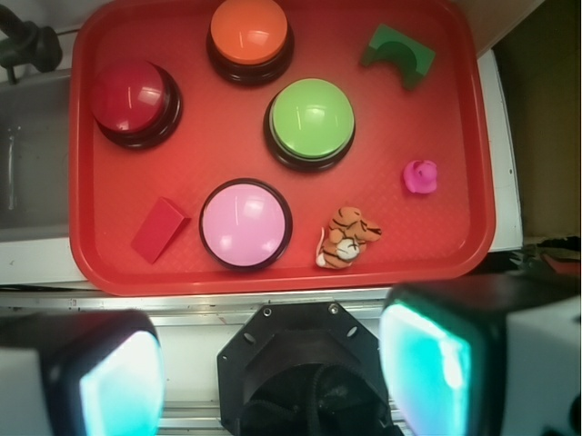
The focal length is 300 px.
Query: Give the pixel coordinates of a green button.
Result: (x=311, y=122)
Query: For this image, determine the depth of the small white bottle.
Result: small white bottle not visible
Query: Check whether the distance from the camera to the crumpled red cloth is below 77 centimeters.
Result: not found
